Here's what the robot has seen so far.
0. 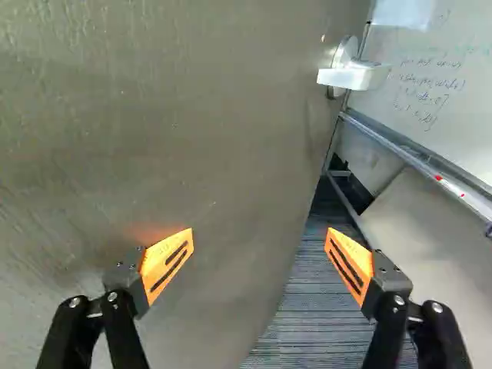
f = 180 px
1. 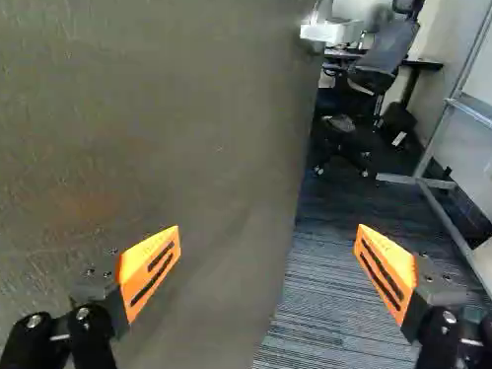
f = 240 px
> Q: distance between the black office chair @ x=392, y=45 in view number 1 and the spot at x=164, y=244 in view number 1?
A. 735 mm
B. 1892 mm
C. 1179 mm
B.
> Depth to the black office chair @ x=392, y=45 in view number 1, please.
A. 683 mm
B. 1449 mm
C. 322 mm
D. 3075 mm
B.
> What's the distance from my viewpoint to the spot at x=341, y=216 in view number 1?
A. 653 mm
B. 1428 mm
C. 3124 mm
B.
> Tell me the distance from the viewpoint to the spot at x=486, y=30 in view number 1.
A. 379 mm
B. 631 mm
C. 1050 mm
C.
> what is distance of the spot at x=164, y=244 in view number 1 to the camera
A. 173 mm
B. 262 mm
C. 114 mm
A.
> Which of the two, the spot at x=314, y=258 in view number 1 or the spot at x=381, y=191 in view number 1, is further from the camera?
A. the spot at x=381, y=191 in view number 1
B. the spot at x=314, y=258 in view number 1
A.
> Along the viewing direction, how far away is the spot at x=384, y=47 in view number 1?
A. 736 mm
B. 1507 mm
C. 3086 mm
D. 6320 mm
B.
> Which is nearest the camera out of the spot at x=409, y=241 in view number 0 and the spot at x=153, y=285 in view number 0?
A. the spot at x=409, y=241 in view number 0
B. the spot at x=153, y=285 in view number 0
B.
